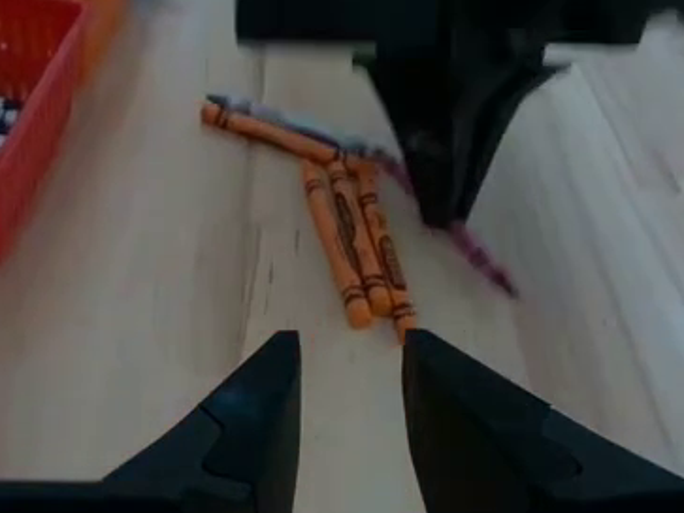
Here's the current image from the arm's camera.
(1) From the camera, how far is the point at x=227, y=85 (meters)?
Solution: 0.322 meters
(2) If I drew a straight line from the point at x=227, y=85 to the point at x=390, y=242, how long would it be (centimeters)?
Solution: 13.1 centimeters
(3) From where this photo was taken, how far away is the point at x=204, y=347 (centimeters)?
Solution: 21.9 centimeters
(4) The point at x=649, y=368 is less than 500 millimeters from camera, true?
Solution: Yes
